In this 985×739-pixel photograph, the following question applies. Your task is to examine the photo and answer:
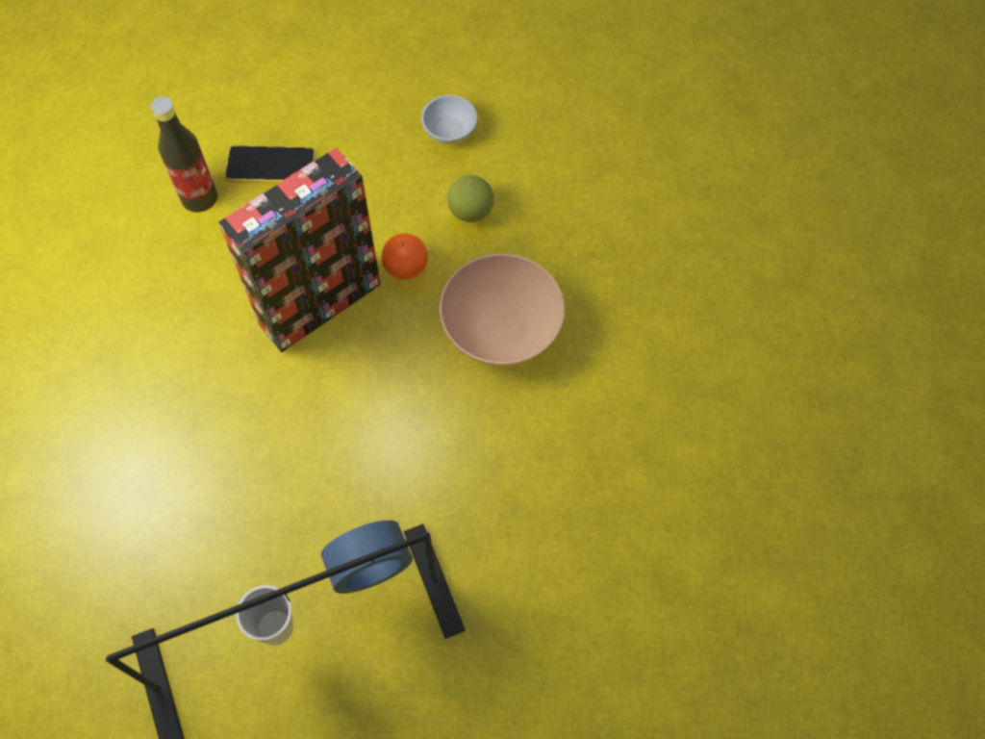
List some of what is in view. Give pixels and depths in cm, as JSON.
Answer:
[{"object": "phone", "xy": [265, 163], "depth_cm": 181.8}, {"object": "box", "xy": [305, 248], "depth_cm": 150.7}]

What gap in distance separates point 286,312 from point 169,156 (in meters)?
0.303

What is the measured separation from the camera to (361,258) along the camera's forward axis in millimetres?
1628

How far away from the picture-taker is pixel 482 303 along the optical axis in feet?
5.617

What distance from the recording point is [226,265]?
1.745 m

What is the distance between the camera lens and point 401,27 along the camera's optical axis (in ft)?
6.405

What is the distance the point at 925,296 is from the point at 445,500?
0.809 metres

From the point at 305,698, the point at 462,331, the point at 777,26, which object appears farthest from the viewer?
the point at 777,26

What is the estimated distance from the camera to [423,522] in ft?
5.147

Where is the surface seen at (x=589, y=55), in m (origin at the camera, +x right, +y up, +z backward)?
(0.167, 0.543, -1.928)

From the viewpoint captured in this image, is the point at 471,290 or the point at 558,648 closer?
the point at 558,648

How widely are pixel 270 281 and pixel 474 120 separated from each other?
0.502m

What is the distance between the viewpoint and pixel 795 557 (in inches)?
61.04

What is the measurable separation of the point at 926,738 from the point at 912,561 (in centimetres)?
23.6

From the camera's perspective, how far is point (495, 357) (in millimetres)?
1666

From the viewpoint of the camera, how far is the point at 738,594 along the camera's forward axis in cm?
152.8

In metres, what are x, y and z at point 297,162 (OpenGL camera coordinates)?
(-0.318, 0.338, -1.819)

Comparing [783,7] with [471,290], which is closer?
[471,290]
